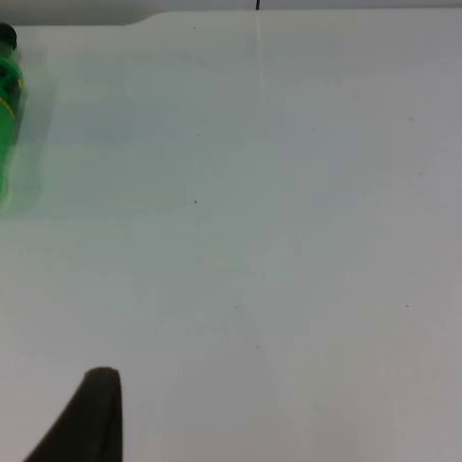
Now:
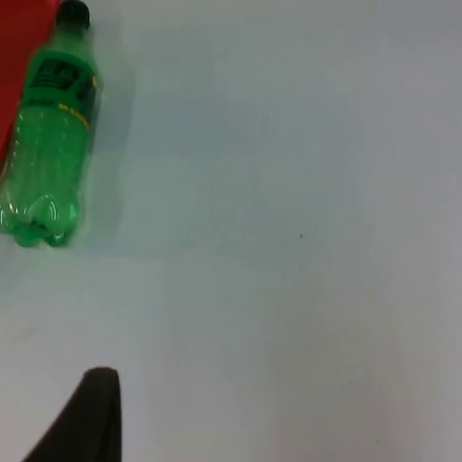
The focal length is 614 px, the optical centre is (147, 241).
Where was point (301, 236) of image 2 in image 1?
[197, 200]
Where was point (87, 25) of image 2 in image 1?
[14, 46]
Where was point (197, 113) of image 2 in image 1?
[110, 115]
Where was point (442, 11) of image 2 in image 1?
[307, 47]
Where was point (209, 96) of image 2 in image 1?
[120, 103]
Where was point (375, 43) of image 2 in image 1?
[255, 68]
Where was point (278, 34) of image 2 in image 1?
[177, 61]
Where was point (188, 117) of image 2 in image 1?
[102, 118]
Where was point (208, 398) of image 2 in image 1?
[117, 323]
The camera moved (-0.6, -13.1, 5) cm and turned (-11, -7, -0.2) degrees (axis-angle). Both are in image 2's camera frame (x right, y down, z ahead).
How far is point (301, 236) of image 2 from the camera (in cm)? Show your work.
Match in image 1: (197, 200)
Lens distortion: small
Without the rotation = (197, 200) rotated by (11, 7, 0.2) degrees = (277, 77)
Disparity in y = 77 - 236 = -159 px
Pixels from centre = 77 - 241 = -164 px
Depth = (focal length * move down - pixels from centre * move ahead) / disparity = (614 * (-13.1) - (-164) * 5) / (-159) = (-8043.4 - (-820)) / (-159) = -7223.4 / (-159) = 45.4 cm
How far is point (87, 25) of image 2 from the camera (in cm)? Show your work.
Match in image 1: (14, 46)
Lens distortion: small
Without the rotation = (14, 46) rotated by (11, 7, 0.2) degrees = (84, -89)
Disparity in y = -89 - 25 = -114 px
Pixels from centre = -89 - 241 = -330 px
Depth = (focal length * move down - pixels from centre * move ahead) / disparity = (614 * (-13.1) - (-330) * 5) / (-114) = (-8043.4 - (-1650)) / (-114) = -6393.4 / (-114) = 56.1 cm
